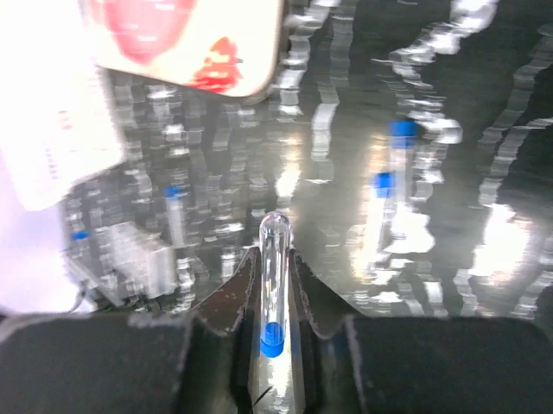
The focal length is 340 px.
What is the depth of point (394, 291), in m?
0.275
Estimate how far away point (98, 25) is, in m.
0.461
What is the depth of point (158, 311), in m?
0.587
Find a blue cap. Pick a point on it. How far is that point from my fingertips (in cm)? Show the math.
Where the fingertips would meet: at (275, 254), depth ≈ 14.9 cm
Blue cap: at (383, 183), depth ≈ 25.5 cm
Forward = object depth − fingertip depth = 25.5 − 14.9 = 10.6 cm
Right of the fingertips ≈ 8.0 cm
Down from the fingertips ≈ -4.0 cm
Distance = √(forward² + right² + down²) = √(10.6² + 8.0² + (-4.0)²) = 13.9 cm
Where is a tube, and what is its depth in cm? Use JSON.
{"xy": [275, 230], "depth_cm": 13.0}
